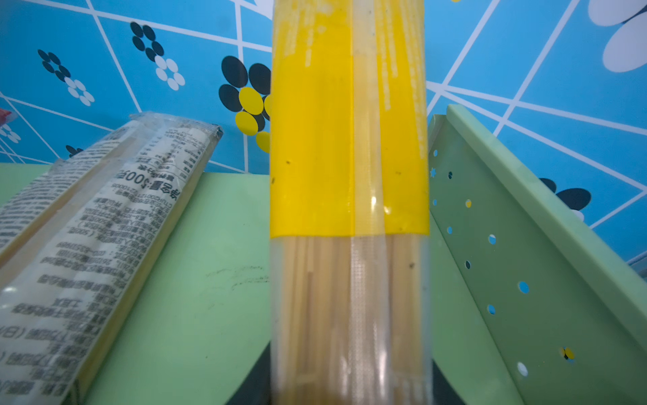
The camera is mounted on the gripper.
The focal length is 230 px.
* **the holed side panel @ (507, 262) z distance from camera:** 5.3 inches.
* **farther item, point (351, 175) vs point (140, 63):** Point (140, 63).
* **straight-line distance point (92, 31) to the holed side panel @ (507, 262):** 18.8 inches.
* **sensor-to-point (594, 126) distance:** 9.3 inches.
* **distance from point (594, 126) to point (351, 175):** 12.6 inches.
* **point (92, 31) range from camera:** 10.8 inches.
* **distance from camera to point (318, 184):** 2.7 inches.
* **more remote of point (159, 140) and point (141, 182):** Point (159, 140).
